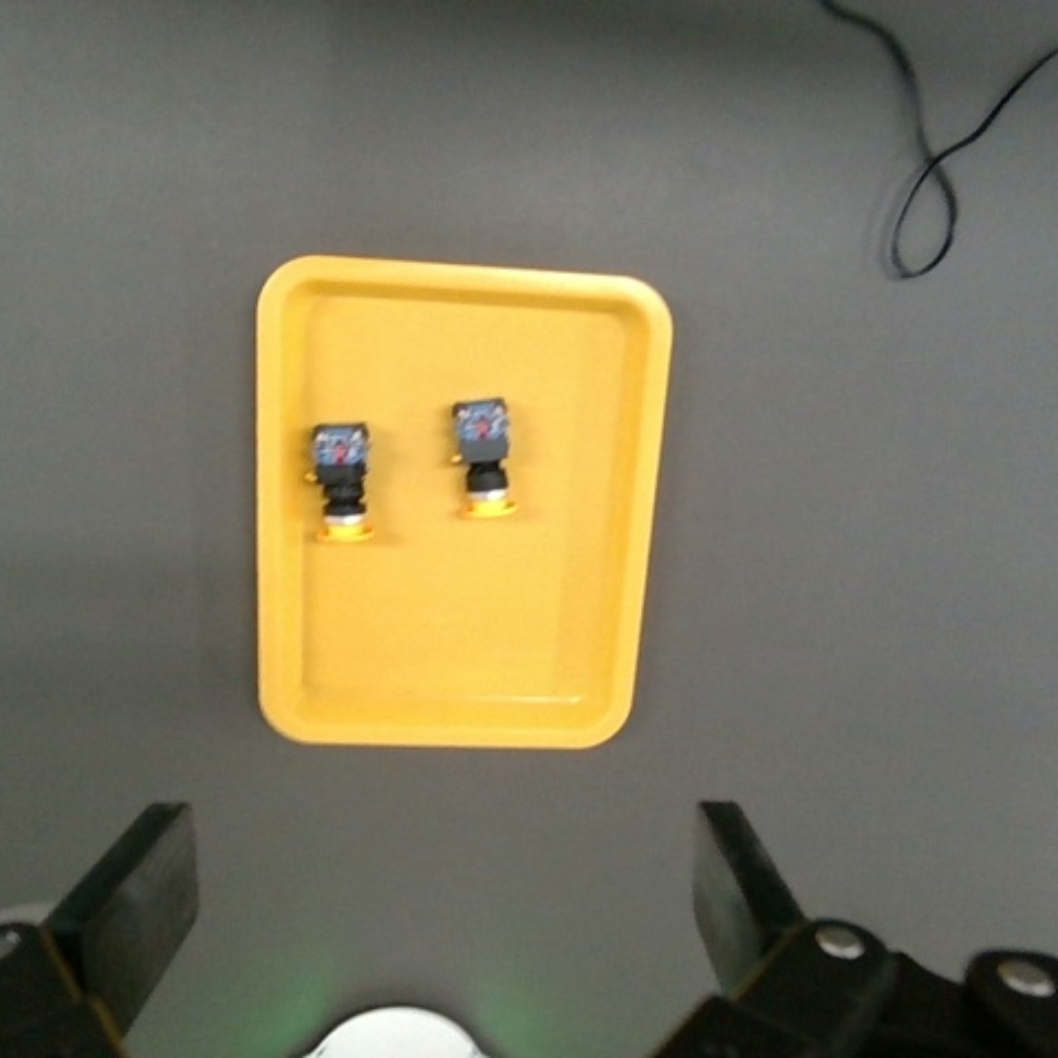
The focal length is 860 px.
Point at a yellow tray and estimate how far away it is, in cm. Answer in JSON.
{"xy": [450, 629], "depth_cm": 62.5}
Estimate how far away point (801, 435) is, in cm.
60.8
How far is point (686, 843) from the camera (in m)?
0.687
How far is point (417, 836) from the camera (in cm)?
66.9
